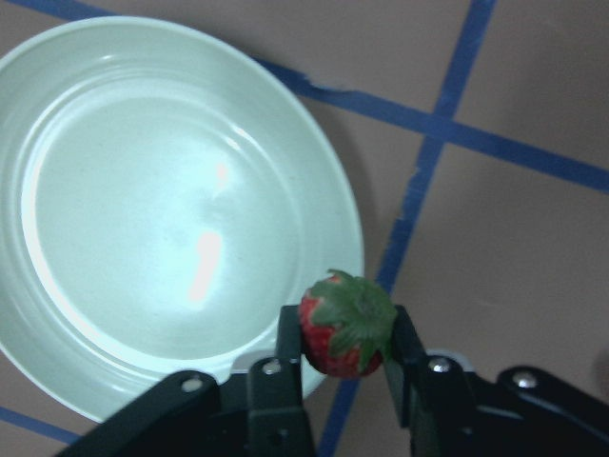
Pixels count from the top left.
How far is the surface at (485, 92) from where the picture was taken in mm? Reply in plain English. The surface at (485, 92) has a depth from the camera of 195 mm.
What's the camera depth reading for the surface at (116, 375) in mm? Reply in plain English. The surface at (116, 375) lies at roughly 237 mm from the camera.
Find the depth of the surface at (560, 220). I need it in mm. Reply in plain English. In this image, the depth of the surface at (560, 220) is roughly 204 mm.
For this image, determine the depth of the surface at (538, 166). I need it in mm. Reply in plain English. Looking through the camera, the surface at (538, 166) is about 200 mm away.
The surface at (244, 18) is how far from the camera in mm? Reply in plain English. In camera coordinates, the surface at (244, 18) has a depth of 199 mm.
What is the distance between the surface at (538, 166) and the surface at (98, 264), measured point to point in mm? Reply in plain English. distance from the surface at (538, 166) to the surface at (98, 264) is roughly 219 mm
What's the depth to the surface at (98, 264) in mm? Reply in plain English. The z-distance from the camera to the surface at (98, 264) is 229 mm.
